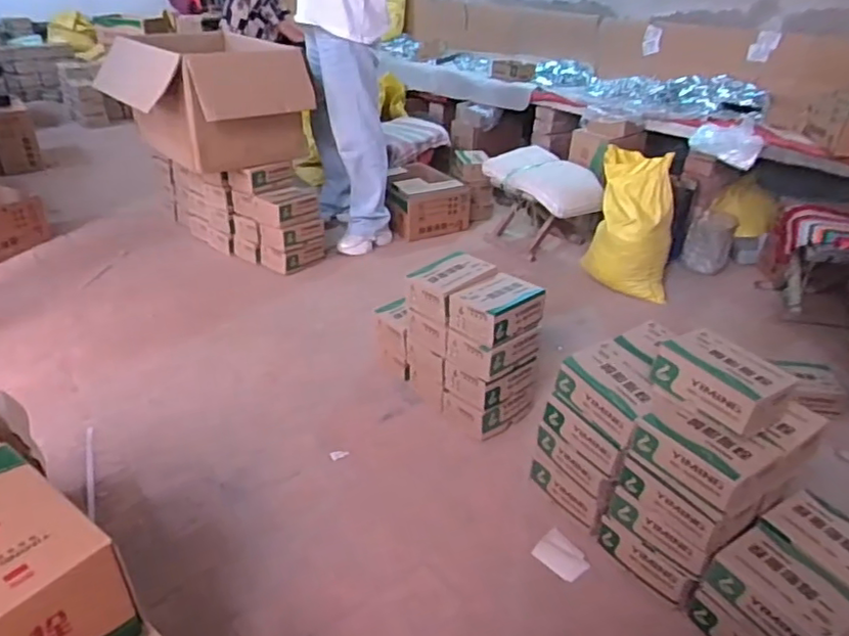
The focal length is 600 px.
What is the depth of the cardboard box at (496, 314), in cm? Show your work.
Edges: (454, 329), (543, 288)
True size ≈ 22.7 cm
Size in pixels = √((543 - 454)² + (329 - 288)²) = 98 px
Distance from the camera = focal length · true size / size in pixels = 600 · 22.7 / 98 = 139.0 cm
